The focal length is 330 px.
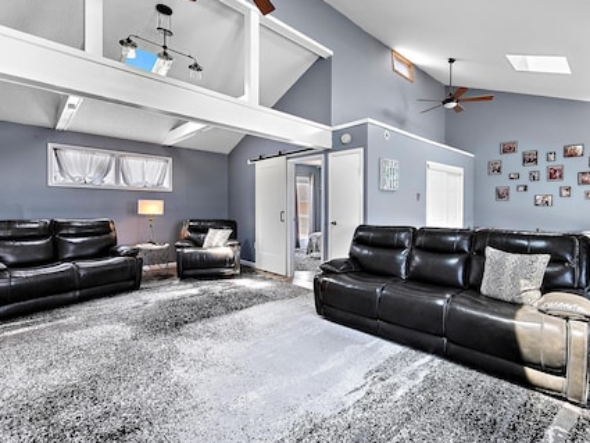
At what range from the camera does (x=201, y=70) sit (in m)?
4.94

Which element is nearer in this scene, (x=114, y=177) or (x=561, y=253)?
(x=561, y=253)

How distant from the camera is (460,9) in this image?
12.4 ft

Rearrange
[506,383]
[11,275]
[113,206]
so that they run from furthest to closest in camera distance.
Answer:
[113,206]
[11,275]
[506,383]

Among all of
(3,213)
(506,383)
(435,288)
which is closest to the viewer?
(506,383)

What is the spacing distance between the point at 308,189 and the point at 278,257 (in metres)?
4.08

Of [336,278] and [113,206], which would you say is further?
[113,206]

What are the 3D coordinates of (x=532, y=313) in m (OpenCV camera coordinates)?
(1.53, 0.58, 2.12)

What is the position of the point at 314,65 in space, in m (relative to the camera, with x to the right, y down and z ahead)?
(0.33, -2.62, 5.46)

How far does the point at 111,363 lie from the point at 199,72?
4.00 meters

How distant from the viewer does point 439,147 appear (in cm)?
616

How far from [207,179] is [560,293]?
6.38 metres

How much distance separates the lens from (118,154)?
5986mm

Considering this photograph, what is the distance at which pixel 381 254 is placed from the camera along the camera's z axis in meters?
3.43

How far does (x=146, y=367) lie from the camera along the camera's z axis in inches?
95.0

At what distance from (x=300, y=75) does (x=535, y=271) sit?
4675 millimetres

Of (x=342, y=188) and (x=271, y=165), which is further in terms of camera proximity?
(x=271, y=165)

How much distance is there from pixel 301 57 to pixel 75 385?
5.11m

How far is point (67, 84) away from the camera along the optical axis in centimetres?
276

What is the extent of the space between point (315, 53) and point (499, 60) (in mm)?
2804

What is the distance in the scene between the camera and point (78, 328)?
125 inches

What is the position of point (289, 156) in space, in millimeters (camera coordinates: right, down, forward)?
(-93, -1140, 5672)

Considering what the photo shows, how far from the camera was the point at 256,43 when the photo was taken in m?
4.16
